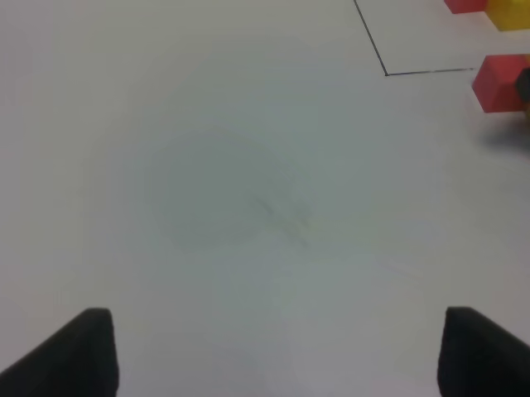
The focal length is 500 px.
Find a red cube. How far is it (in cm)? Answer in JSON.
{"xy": [493, 86], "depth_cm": 47.7}
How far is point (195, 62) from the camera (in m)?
0.52
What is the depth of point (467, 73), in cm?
55.1
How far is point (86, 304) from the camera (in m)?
0.36
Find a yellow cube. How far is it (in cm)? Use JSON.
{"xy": [508, 14], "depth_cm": 58.6}
